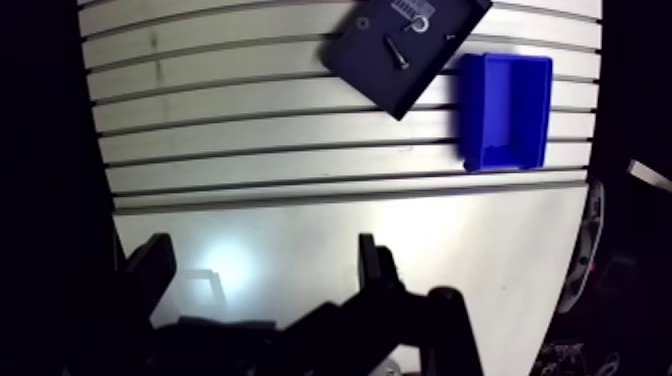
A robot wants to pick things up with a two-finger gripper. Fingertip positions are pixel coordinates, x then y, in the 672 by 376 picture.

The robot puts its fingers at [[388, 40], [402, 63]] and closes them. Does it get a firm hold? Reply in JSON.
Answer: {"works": false, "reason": "too_narrow"}

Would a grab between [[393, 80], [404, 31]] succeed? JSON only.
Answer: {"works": false, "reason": "slips"}

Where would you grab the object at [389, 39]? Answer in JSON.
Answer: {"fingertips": [[383, 56], [407, 47]]}

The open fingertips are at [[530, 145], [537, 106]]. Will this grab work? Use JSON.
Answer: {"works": false, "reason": "too_narrow"}

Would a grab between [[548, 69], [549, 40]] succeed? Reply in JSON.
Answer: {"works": false, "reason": "slips"}

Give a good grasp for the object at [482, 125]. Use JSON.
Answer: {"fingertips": [[514, 72], [515, 39]]}

